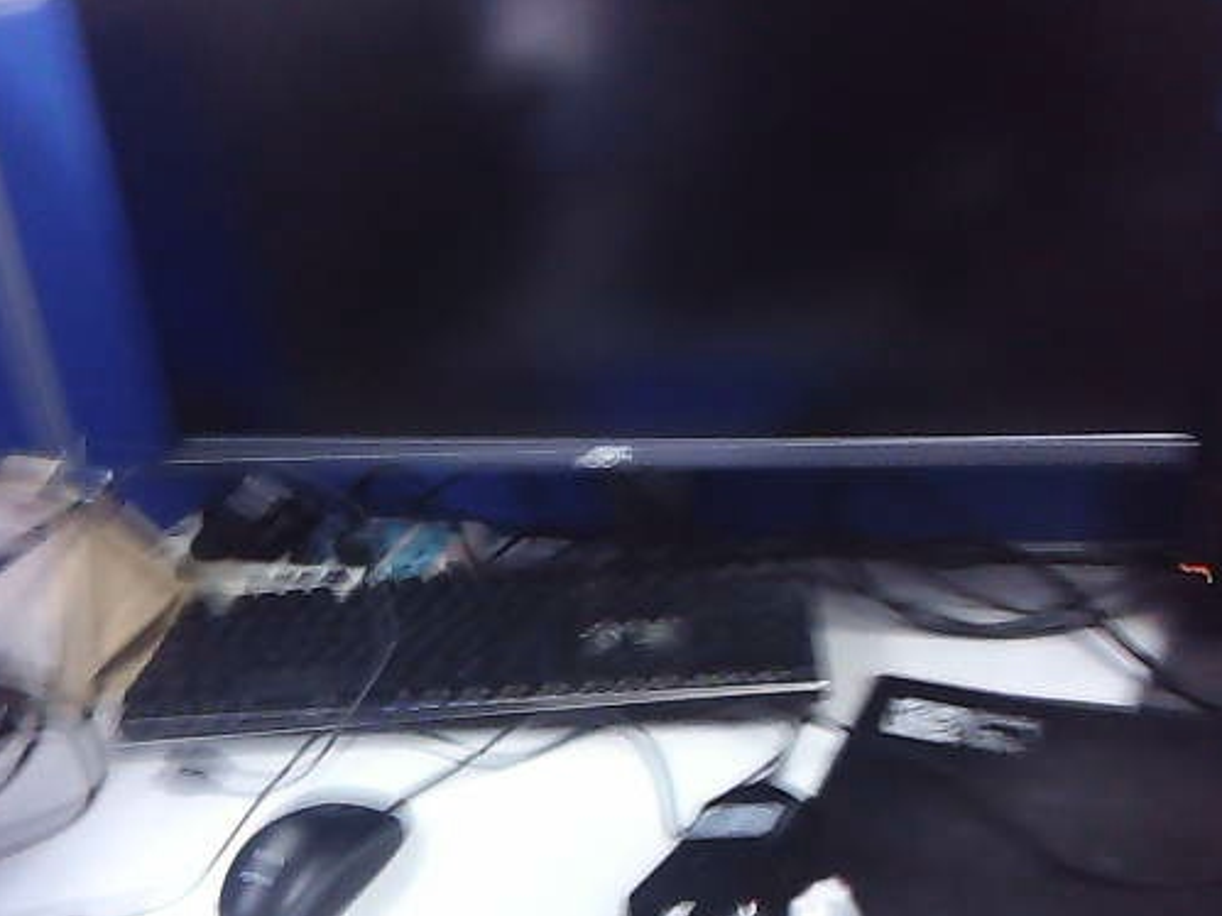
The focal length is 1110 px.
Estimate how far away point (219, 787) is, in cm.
64.6
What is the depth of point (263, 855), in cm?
53.9
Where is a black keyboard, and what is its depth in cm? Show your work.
Position in the image: (532, 640)
Endpoints: (149, 663), (810, 631)
Apparent size = √((810 − 149)² + (663 − 631)²) = 662 px
Physical size ≈ 41.4 cm
Depth = focal length × physical size / apparent size = 1110 × 41.4 / 662 = 69.4 cm
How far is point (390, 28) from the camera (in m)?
0.589
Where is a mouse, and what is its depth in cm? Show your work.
Position in the image: (309, 860)
Endpoints: (261, 828), (343, 910)
Apparent size = √((343 − 261)² + (910 − 828)²) = 116 px
Physical size ≈ 5.8 cm
Depth = focal length × physical size / apparent size = 1110 × 5.8 / 116 = 55.5 cm
